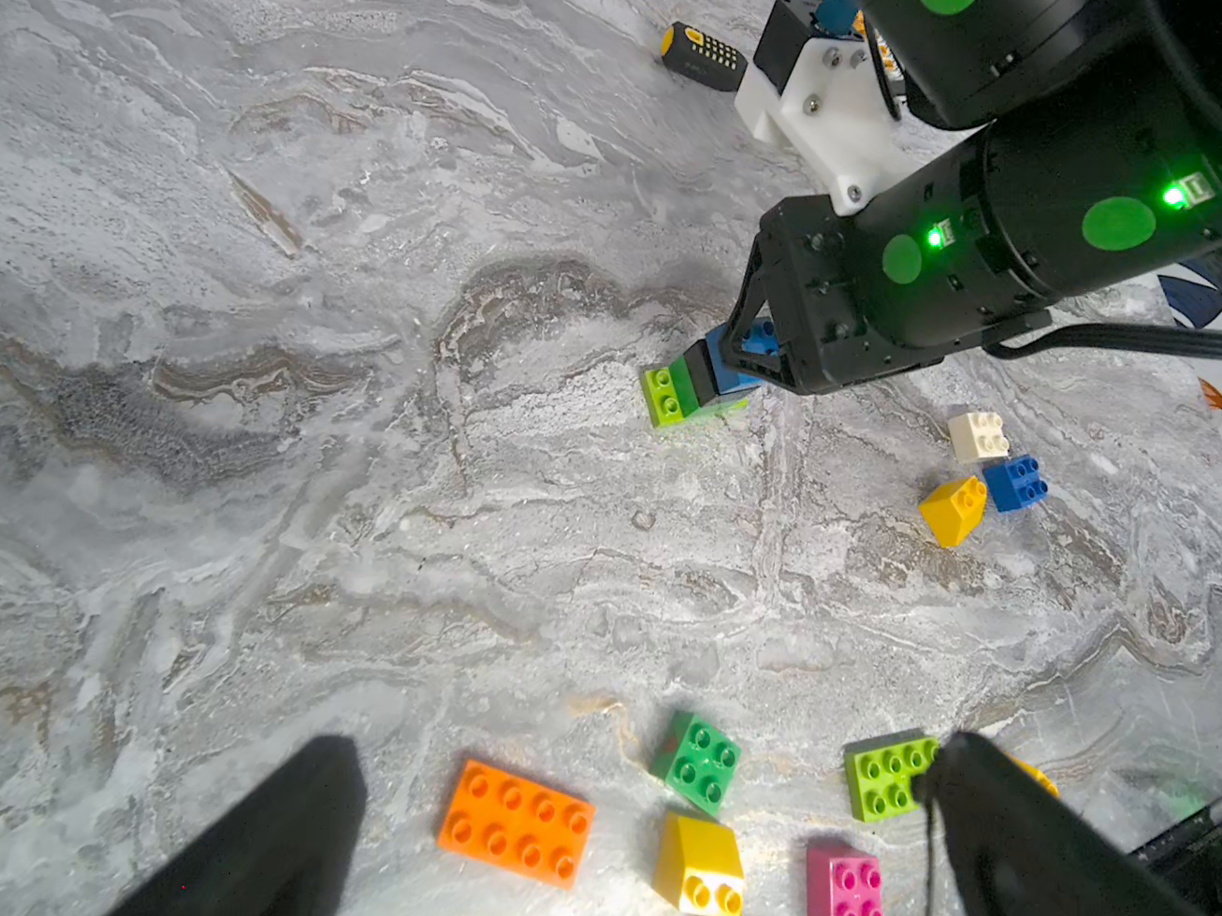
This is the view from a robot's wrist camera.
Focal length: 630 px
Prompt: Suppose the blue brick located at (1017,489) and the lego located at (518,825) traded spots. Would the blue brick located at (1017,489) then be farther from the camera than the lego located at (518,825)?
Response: No.

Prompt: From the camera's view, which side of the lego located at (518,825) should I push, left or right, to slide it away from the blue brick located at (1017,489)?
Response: Right.

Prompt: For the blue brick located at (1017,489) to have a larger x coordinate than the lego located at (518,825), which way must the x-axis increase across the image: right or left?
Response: Right.

